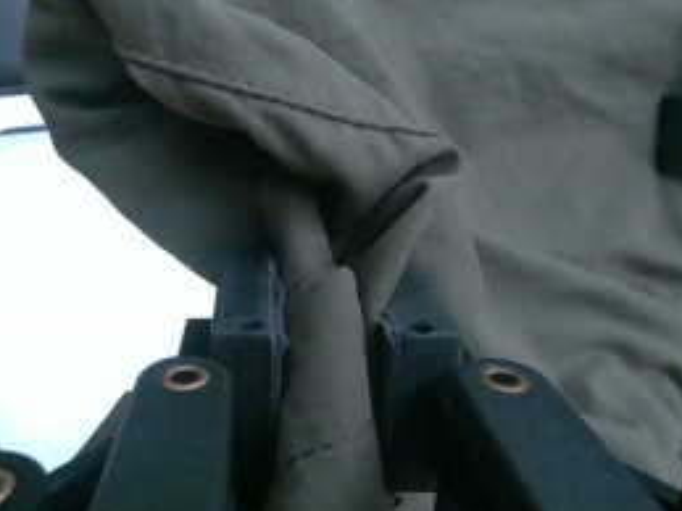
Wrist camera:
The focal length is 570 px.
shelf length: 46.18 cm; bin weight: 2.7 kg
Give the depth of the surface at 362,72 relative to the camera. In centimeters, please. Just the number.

11.7

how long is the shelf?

46.18 cm

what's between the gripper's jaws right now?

a fold of stitched fabric

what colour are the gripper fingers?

the gripper fingers are a dark, nearly black colour.

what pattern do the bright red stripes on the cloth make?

no red stripes, the cloth is plain

